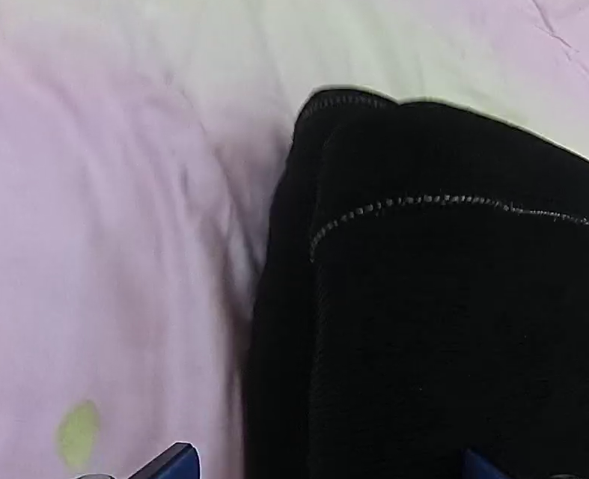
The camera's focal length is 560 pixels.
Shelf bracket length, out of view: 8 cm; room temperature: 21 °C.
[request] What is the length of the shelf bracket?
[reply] 8 cm
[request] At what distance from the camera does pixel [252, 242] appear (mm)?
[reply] 231 mm.
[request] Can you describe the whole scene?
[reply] A wrinkled, soft-looking cloth in pink and pale yellow-green fills the background. A folded dark textile with a visible seam rests on it, and the tips of what look like gripper fingers show at the bottom edge.
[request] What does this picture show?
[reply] A folded piece of black fabric with a line of pale stitching lies on a pink and pale green cloth.
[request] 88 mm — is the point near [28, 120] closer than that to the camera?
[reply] No.
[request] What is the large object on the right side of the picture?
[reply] It is a folded piece of black fabric, possibly a garment.
